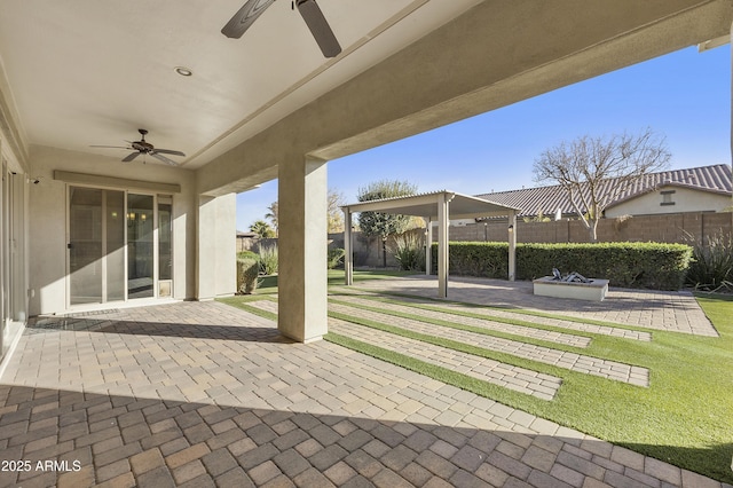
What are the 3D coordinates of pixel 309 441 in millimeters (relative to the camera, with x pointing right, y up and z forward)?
(-373, -1301, 2068)

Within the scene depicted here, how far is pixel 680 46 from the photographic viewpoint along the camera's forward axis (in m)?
1.87

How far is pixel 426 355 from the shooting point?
3.60 metres

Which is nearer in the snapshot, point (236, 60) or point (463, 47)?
point (463, 47)

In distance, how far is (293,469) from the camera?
182 cm

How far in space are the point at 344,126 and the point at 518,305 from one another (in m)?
5.08

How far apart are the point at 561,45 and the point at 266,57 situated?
8.02ft

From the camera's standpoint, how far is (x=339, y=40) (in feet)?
8.88

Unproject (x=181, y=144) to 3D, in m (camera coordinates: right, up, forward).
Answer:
(-3.28, 1.75, 5.56)

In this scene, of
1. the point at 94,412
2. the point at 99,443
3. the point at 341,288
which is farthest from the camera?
the point at 341,288

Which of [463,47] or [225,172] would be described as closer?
[463,47]

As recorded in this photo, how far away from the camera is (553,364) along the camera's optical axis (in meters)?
3.27

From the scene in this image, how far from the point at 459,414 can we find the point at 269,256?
10059 mm

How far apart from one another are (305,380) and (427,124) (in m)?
2.70

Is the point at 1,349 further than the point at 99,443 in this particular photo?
Yes

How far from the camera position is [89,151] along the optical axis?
589cm

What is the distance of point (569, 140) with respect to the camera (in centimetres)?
1245

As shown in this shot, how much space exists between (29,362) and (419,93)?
4.96 m

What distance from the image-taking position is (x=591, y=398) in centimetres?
257

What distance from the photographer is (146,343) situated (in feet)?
13.4

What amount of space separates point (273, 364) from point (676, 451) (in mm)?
3228

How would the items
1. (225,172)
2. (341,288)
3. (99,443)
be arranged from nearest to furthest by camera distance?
(99,443)
(225,172)
(341,288)

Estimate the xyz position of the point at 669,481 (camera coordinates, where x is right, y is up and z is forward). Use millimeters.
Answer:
(1618, -1269, 1678)
